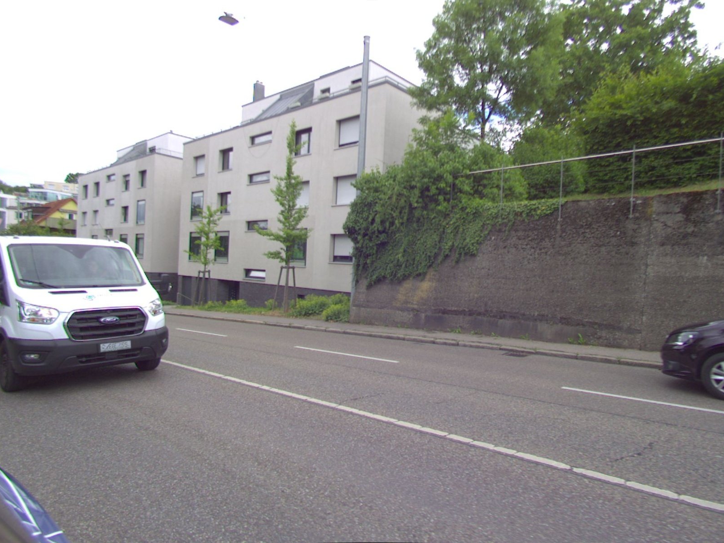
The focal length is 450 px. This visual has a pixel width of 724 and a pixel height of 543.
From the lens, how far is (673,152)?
40.1ft

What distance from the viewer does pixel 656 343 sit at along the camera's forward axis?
9.30 meters

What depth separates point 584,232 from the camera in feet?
35.0

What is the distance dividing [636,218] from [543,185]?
6.02 meters

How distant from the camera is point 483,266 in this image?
12390 millimetres

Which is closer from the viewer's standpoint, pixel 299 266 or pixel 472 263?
pixel 472 263

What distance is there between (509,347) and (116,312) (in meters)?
7.85

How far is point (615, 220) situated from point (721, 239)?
2.04 metres

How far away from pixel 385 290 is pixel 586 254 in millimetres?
6203

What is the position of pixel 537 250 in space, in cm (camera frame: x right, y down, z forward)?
(448, -52, 1139)

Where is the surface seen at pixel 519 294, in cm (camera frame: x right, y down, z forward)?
(407, 57, 1154)

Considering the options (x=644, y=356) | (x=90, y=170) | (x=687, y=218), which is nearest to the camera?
(x=644, y=356)

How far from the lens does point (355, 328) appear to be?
561 inches

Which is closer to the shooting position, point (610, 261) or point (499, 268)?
point (610, 261)

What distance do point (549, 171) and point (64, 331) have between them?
579 inches

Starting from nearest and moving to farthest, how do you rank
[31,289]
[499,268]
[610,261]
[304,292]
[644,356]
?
[31,289] → [644,356] → [610,261] → [499,268] → [304,292]

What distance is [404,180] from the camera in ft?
45.8

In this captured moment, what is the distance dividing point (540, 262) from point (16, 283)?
10.7m

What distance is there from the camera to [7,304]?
21.6 ft

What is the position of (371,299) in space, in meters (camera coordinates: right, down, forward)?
(0.34, 0.91, 15.02)

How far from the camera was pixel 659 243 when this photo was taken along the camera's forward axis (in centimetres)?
957

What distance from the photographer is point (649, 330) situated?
9423 millimetres
